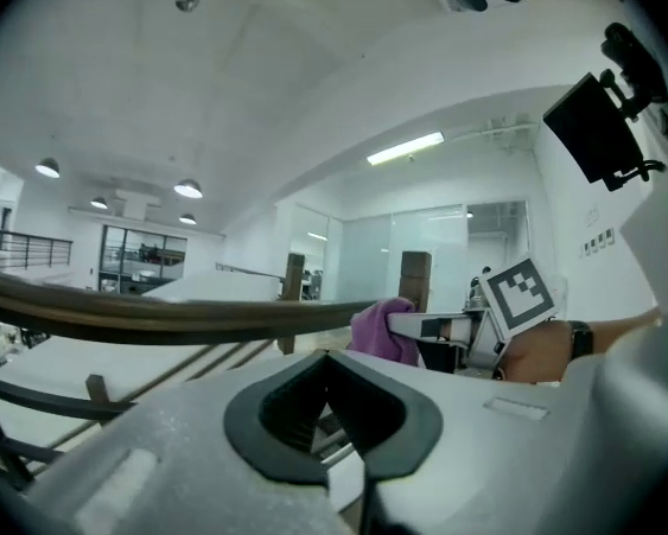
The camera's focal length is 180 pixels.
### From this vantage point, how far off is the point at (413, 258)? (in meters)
about 0.965m

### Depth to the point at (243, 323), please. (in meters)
about 0.310m

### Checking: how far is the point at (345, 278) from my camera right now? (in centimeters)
about 382.3cm

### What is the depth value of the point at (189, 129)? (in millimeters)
about 2259mm

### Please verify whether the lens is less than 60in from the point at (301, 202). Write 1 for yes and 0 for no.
0

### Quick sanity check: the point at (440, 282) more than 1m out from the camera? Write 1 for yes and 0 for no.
1

